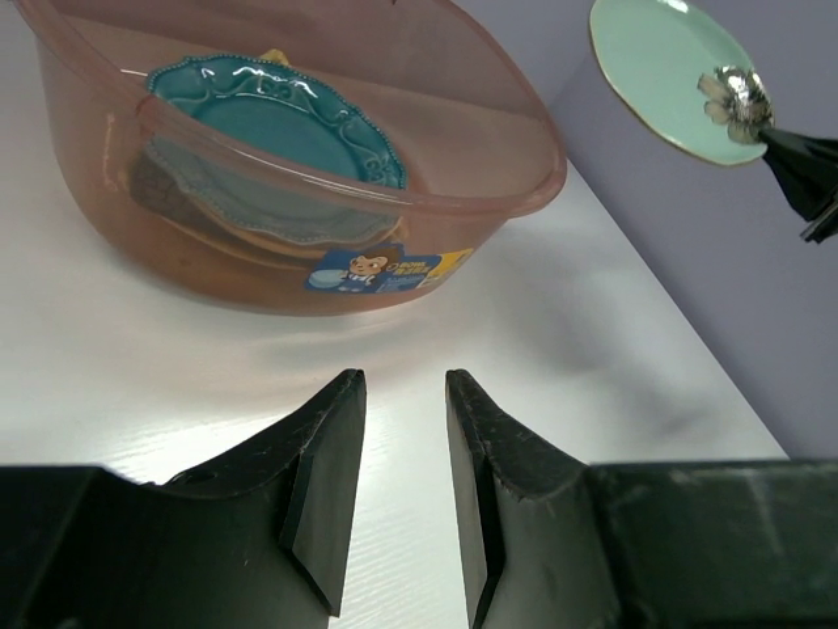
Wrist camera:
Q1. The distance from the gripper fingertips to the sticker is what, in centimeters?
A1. 22.9 centimeters

